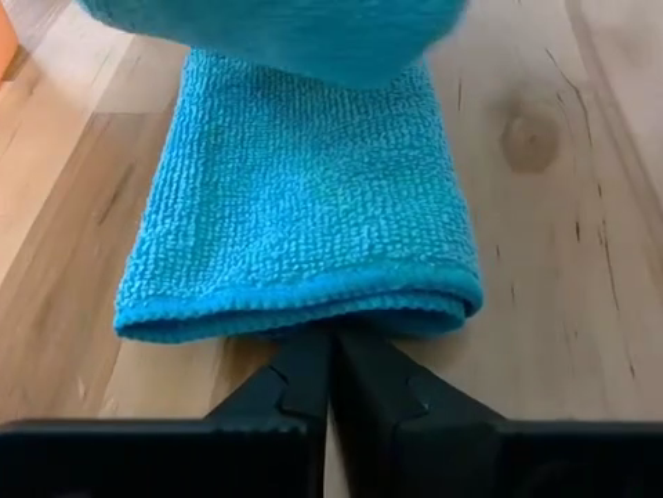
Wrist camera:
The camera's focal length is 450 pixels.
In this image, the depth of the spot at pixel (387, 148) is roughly 0.114 m.
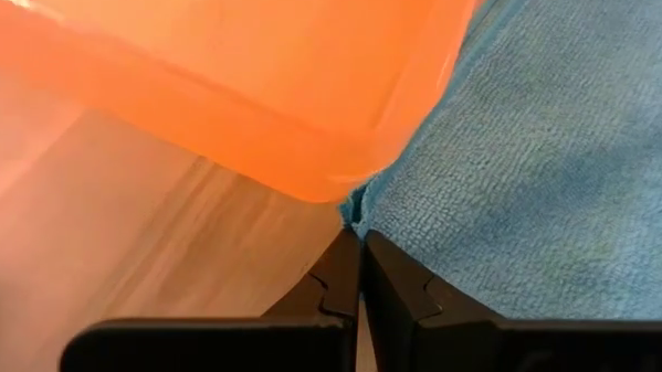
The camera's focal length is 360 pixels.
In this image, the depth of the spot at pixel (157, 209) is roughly 0.123 m.
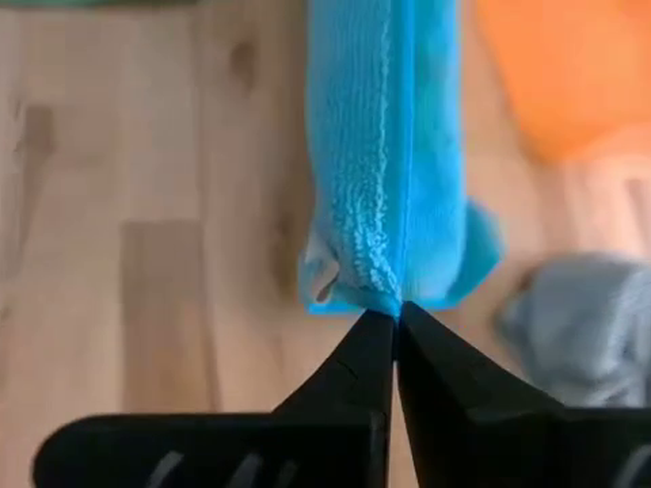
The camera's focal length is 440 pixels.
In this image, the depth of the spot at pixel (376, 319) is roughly 0.093 m.
